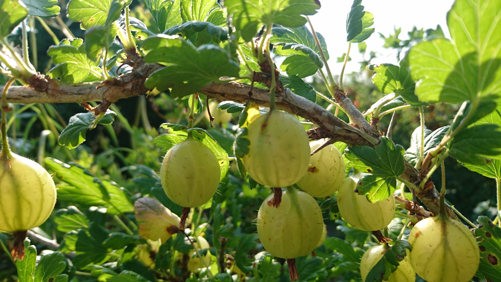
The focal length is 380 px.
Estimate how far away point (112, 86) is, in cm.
11.4
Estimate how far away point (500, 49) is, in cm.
8.7
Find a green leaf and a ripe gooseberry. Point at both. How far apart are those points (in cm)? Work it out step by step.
Green leaf: at (187, 65), depth ≈ 10.1 cm
Ripe gooseberry: at (290, 227), depth ≈ 11.4 cm
Gap across the image ≈ 5.4 cm
Depth gap = 11.4 - 10.1 = 1.3 cm
Total distance = sqrt(gap across the image^2 + depth gap^2) = sqrt(5.4^2 + 1.3^2) = 5.6 cm
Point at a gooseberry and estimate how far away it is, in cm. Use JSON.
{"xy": [277, 149], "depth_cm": 9.6}
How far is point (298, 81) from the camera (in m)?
0.145
